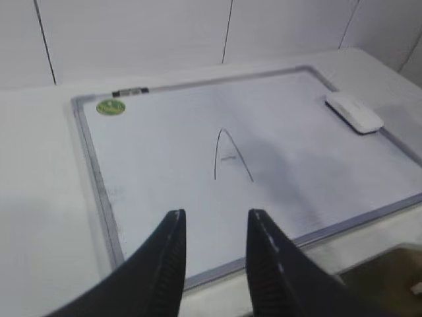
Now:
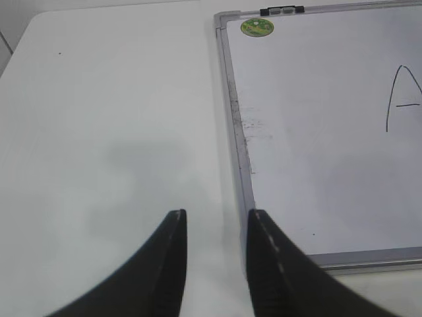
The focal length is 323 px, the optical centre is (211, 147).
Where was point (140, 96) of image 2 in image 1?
[4, 182]
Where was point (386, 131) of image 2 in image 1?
[215, 179]
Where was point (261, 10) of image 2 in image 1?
[113, 93]
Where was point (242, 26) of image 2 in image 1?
[98, 107]
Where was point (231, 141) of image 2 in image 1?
[98, 209]
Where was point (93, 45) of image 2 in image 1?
out of view
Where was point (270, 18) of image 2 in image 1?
[121, 98]
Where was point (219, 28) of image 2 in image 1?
[76, 110]
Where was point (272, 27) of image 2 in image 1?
[124, 106]
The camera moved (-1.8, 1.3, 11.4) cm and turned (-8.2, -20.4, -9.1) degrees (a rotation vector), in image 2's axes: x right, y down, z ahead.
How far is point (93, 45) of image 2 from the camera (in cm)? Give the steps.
Match in image 1: out of view, so can't triangulate
Depth by eye ≈ 54.3 cm
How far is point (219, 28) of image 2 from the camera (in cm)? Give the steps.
Match in image 1: (76, 110)
Lens distortion: small
Corrected for the turn = (76, 110) rotated by (8.2, 20.4, 9.1) degrees = (206, 55)
Shift in y = 55 - 28 = 27 px
Pixels from centre = 55 - 147 = -92 px
Depth = (focal length · move down - pixels from centre · move ahead) / shift = (323 · 1.3 - (-92) · 11.4) / 27 = (419.9 - (-1048.8)) / 27 = 1468.7 / 27 = 54.4 cm
